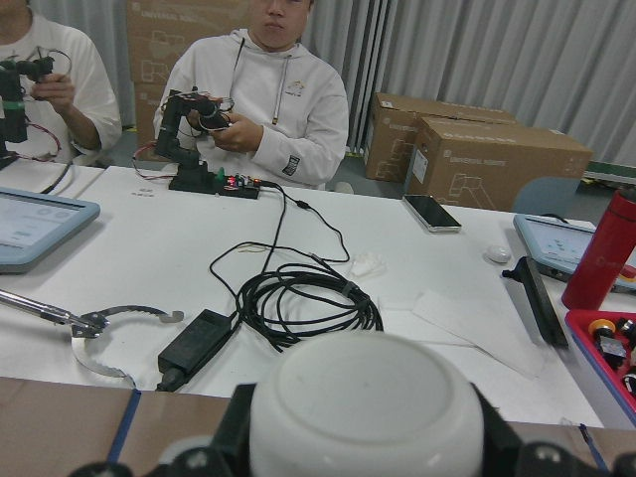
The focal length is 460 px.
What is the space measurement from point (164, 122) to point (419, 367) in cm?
100.0

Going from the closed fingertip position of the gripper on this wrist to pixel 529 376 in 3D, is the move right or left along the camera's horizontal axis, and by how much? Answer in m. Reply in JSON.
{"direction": "right", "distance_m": 0.294}

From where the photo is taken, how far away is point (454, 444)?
0.351ft

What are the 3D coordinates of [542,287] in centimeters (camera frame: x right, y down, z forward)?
(39.1, 8.7, 81.4)

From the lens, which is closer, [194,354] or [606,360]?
[194,354]

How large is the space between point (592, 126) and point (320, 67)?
2847mm

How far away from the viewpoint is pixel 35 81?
1050 mm

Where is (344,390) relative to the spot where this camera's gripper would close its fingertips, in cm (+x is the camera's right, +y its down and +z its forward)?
(-0.6, -1.9, -4.2)

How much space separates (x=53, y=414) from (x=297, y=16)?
1111mm

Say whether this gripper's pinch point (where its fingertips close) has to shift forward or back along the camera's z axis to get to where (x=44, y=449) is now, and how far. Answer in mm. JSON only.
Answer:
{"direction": "forward", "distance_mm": 250}

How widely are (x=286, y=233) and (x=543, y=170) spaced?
87.25 inches

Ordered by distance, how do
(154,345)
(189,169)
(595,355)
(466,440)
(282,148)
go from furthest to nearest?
(282,148), (189,169), (595,355), (154,345), (466,440)

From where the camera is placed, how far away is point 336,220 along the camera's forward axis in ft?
3.299

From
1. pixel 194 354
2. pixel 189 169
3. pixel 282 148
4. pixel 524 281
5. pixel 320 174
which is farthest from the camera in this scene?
pixel 320 174

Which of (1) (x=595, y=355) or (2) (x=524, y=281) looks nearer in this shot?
(1) (x=595, y=355)

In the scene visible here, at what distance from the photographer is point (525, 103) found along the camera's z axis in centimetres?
329.6

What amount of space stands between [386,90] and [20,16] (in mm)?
2412

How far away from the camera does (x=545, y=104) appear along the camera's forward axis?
330.2 cm

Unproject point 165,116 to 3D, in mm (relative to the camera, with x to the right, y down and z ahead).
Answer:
(-339, -267, 1013)

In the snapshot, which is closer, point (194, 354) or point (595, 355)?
point (194, 354)

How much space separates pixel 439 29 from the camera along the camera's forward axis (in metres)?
3.035

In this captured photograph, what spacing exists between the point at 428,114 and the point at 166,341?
2.562 meters

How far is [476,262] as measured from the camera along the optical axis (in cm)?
92.2

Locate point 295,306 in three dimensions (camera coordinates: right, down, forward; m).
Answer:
(-0.039, 0.108, 0.735)

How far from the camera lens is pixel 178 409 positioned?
0.463 meters

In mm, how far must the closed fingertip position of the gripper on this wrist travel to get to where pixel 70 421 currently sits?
390

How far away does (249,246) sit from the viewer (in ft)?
2.850
